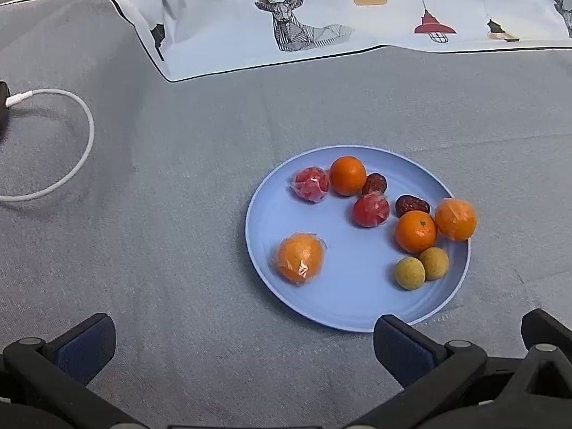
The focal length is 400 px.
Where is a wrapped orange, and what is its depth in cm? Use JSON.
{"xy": [300, 258], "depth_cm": 30.3}
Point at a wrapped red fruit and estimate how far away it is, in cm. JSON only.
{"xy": [311, 184], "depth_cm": 35.6}
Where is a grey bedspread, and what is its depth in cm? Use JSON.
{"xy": [178, 164], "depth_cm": 41.5}
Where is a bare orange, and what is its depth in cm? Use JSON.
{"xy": [348, 175], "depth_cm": 35.5}
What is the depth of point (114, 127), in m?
0.370
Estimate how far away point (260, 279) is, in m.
0.325
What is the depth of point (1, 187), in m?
0.232
